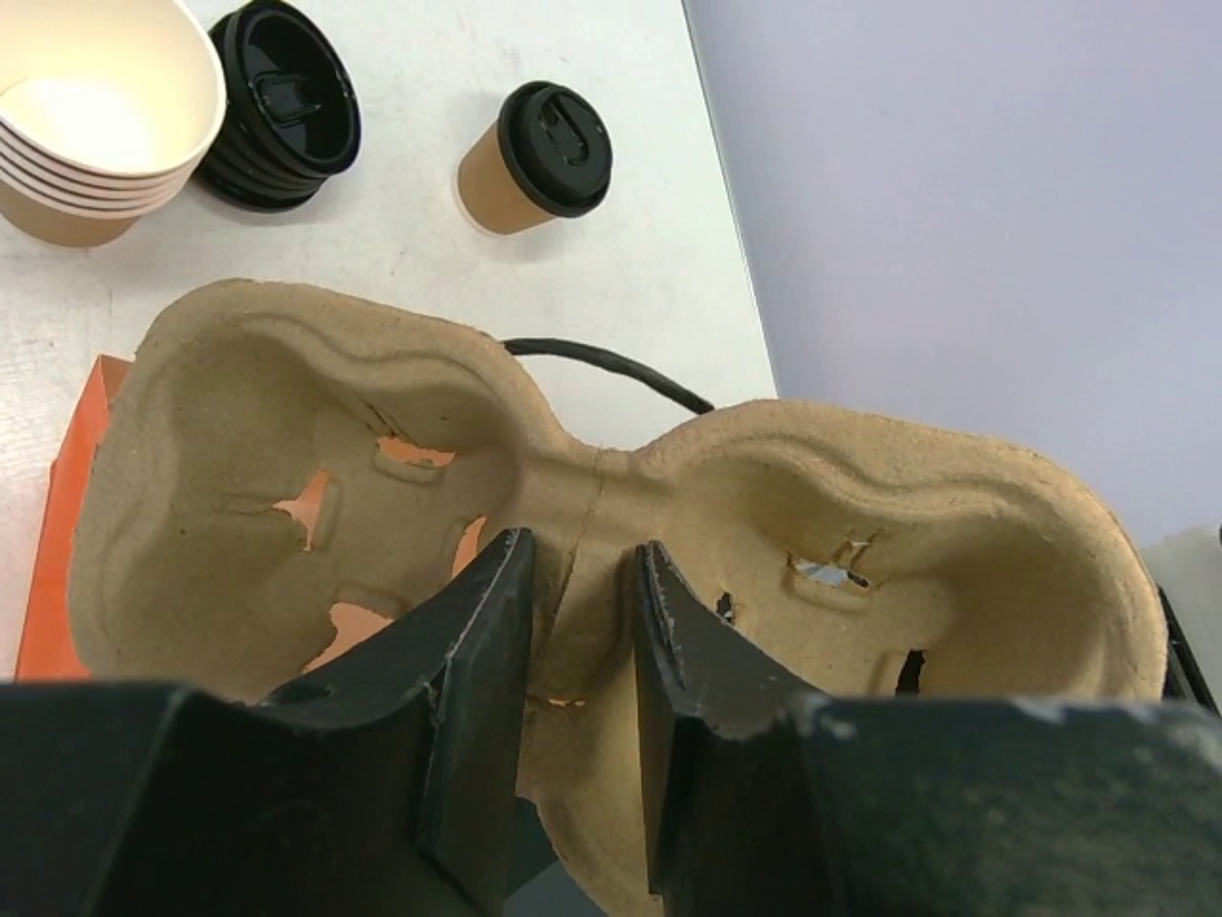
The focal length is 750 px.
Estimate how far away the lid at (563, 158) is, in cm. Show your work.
Physical span ≈ 8.5 cm
Edges: (519, 91), (595, 205)
Apparent span = √((595 - 519)² + (205 - 91)²) = 137 px
Depth = focal length × physical span / apparent span = 750 × 8.5 / 137 = 46.5 cm
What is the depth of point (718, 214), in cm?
74.9
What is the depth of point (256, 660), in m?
0.179
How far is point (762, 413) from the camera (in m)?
0.141
